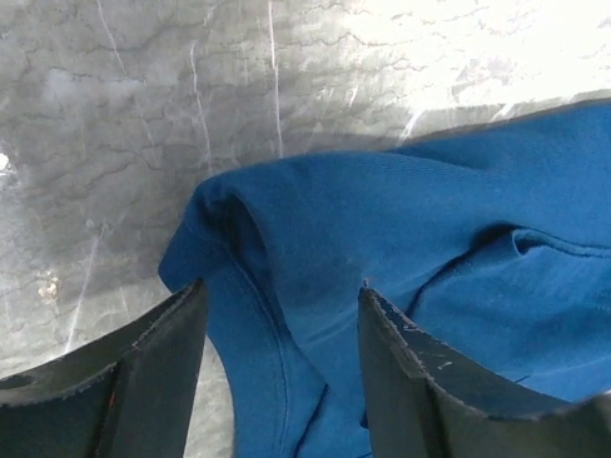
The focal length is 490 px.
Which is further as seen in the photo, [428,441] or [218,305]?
[218,305]

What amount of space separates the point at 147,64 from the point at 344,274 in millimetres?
82

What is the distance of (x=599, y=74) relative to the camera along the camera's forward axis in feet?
0.640

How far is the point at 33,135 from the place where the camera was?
0.124 metres

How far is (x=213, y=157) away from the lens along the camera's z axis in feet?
0.483

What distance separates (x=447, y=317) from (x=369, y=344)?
0.089m

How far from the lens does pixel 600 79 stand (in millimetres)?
197

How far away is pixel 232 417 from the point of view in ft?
0.691

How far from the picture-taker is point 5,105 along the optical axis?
0.390 feet

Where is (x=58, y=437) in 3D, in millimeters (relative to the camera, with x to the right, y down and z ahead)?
(-31, 26, 60)

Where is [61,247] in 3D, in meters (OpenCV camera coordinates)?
(-0.071, 0.005, 0.142)

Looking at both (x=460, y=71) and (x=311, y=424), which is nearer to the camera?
(x=460, y=71)

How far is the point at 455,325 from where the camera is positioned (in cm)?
20.4

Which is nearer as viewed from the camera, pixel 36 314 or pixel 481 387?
pixel 481 387

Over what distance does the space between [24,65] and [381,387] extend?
0.112 meters

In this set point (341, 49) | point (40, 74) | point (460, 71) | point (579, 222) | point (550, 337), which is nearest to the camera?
point (40, 74)

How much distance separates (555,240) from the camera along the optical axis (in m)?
0.189

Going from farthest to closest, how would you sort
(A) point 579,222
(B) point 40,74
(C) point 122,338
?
(A) point 579,222
(B) point 40,74
(C) point 122,338

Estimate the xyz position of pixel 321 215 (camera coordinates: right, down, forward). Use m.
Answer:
(0.004, -0.004, 0.139)

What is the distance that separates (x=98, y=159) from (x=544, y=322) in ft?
0.634

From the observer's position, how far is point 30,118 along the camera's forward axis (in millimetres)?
122

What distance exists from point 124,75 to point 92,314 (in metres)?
0.078
